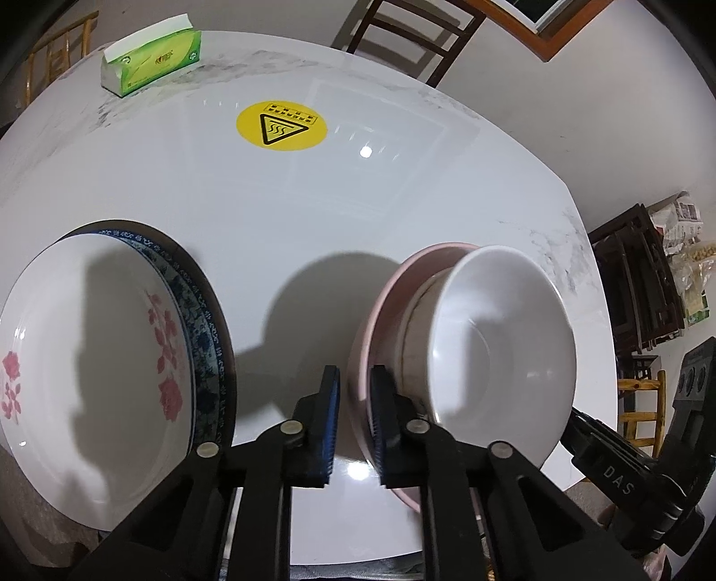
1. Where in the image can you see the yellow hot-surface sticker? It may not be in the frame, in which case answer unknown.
[281, 127]
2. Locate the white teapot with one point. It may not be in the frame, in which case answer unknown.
unknown
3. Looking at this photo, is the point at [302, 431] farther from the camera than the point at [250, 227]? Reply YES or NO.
NO
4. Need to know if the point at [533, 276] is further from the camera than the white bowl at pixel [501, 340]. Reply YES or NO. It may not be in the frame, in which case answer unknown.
NO
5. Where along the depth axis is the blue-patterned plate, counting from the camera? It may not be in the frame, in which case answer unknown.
133 mm
